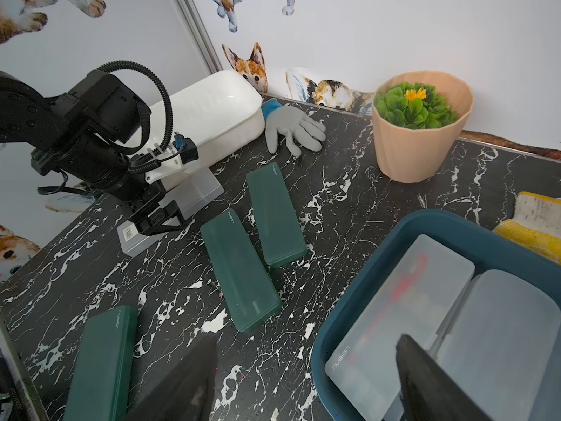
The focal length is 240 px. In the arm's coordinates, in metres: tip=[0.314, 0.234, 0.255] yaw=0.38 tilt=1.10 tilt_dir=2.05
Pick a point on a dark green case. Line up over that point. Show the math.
Dark green case: pixel (100, 382)
Going straight down, the gripper lands at: (342, 378)
Error right in the picture ≈ -0.339 m
Error up in the picture ≈ -0.001 m
Picture right, in the arm's axes = (cos(yaw), sin(yaw)) = (cos(0.38), sin(0.38)) = (0.929, 0.371)
Picture up, in the arm's axes = (-sin(yaw), cos(yaw)) = (-0.371, 0.929)
Move = error right × picture right + error up × picture up = -0.339 × (0.929, 0.371) + (-0.001) × (-0.371, 0.929) = (-0.315, -0.127) m
Target = tip + move = (0.314, 0.234) + (-0.315, -0.127) = (-0.001, 0.107) m
Length of the move = √((-0.315)² + (-0.127)²) = 0.340 m
Lined up before moving (within 0.02 m)? 0.340 ≥ 0.02, so no
